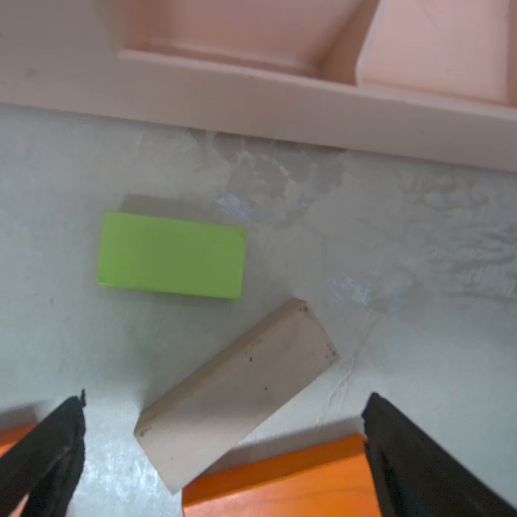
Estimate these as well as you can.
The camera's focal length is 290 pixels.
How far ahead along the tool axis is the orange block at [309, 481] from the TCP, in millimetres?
11 mm
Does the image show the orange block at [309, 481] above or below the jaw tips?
below
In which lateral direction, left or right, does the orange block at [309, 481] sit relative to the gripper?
right
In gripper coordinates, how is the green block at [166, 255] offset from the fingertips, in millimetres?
left by 26 mm; up by 34 mm; forward by 47 mm
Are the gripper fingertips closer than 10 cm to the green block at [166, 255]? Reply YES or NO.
YES
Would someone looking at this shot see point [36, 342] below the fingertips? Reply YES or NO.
NO
